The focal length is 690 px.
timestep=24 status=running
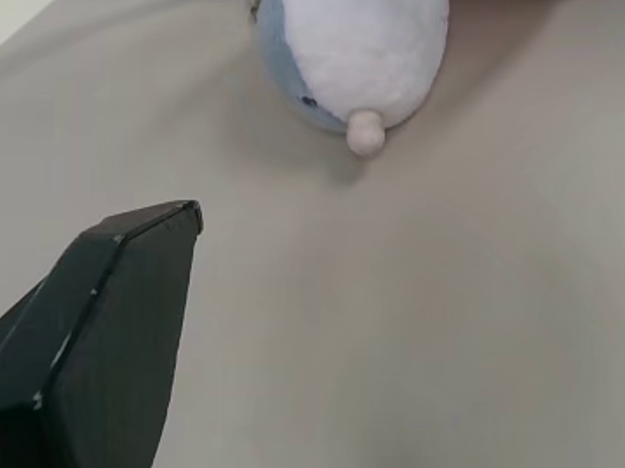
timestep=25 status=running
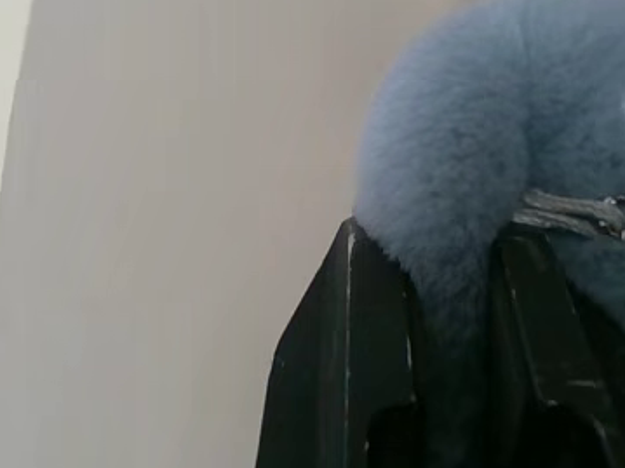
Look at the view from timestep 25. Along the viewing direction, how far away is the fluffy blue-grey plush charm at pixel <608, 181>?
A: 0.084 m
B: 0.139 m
A
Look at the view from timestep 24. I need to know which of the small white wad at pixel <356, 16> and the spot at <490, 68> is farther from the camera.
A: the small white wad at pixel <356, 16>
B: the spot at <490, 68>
B
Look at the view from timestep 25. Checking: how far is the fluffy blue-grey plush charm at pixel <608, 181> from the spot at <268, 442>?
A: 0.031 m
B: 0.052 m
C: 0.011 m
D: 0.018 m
B
